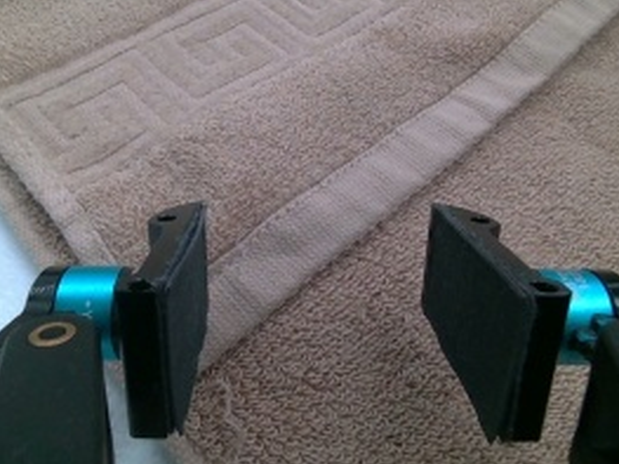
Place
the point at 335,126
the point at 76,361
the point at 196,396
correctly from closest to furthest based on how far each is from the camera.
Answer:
the point at 76,361 → the point at 196,396 → the point at 335,126

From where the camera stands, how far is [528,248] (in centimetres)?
13.9

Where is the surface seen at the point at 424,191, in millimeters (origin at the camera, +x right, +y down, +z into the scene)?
(32, -11, 146)

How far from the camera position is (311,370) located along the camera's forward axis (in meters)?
0.114

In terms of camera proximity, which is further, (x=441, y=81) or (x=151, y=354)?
(x=441, y=81)

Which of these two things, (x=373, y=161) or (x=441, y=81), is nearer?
(x=373, y=161)

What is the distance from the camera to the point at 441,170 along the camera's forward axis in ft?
0.495

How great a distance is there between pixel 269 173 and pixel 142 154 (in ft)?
0.120

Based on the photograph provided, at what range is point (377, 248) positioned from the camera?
0.438 ft

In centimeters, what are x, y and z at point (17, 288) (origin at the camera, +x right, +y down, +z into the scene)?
(-6.8, 1.3, 11.5)

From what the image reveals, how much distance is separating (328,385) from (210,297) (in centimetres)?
3.3

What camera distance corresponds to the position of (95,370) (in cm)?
6.0

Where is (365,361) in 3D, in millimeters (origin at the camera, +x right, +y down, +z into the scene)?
(12, 29, 116)

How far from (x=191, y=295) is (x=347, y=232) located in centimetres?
5.9

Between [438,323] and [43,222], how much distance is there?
9.8cm

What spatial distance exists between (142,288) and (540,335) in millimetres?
54

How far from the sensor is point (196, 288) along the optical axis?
0.284 feet

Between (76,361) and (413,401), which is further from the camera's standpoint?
(413,401)

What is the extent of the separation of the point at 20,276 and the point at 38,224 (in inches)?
0.60

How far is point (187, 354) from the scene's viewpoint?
8.0 cm

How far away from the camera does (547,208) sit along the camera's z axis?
0.148 meters

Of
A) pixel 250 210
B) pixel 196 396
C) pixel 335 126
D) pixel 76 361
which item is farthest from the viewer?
pixel 335 126

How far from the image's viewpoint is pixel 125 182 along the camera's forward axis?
0.441 feet
